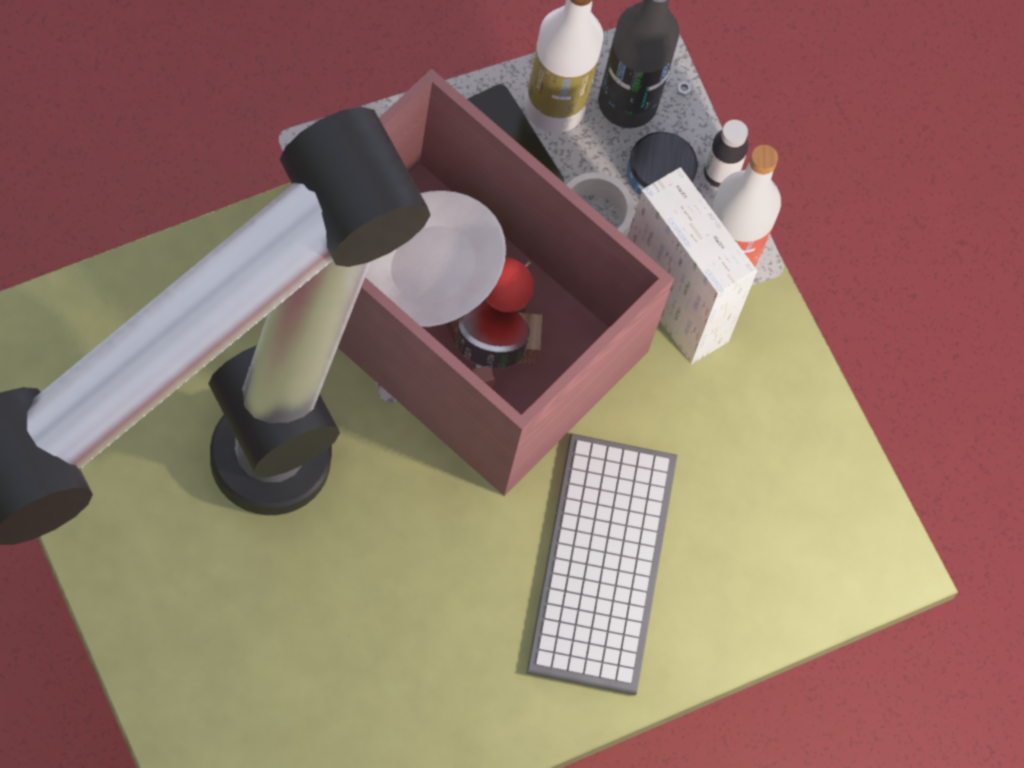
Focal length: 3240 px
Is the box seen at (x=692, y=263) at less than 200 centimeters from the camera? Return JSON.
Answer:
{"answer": false}
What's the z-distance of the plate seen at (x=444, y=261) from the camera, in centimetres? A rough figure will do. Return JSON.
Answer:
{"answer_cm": 383}
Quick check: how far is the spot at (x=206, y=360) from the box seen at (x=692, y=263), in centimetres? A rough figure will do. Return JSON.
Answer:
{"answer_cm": 75}
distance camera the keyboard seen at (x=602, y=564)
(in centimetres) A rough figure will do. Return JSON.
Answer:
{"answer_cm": 380}
